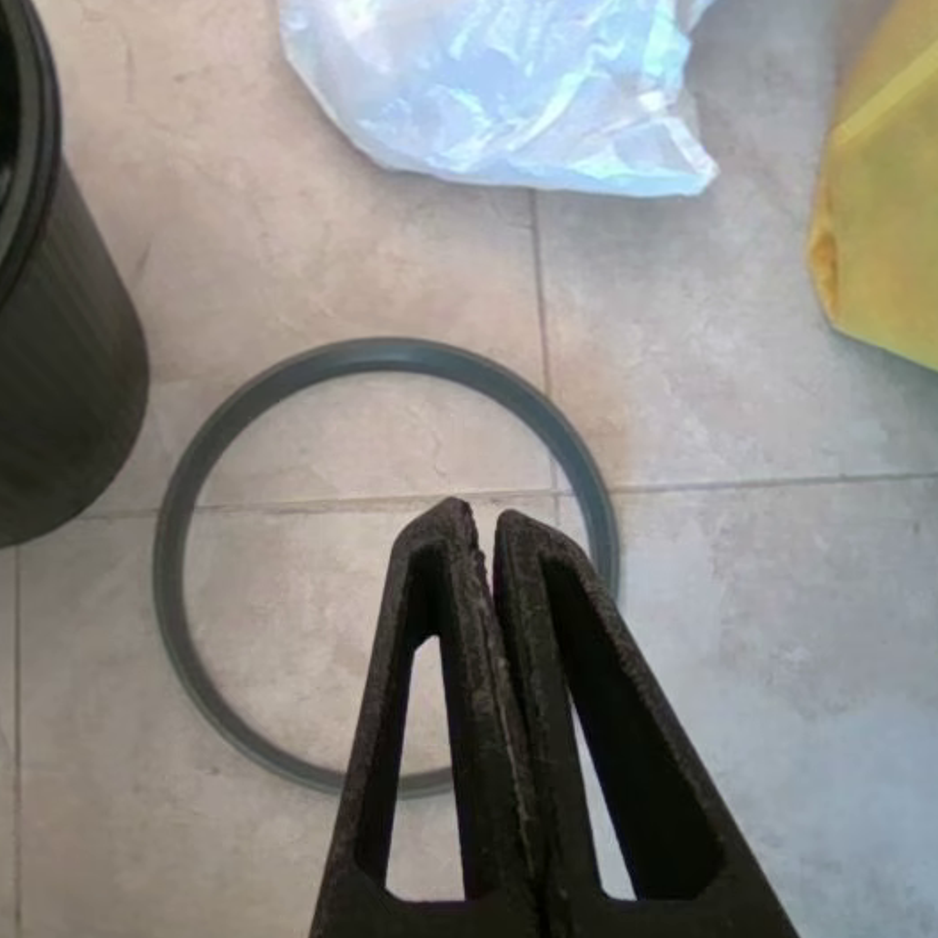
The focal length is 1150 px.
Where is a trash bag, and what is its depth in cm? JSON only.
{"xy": [485, 56], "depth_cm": 56.9}
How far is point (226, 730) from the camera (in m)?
0.619
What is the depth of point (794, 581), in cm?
62.6
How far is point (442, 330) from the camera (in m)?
0.650
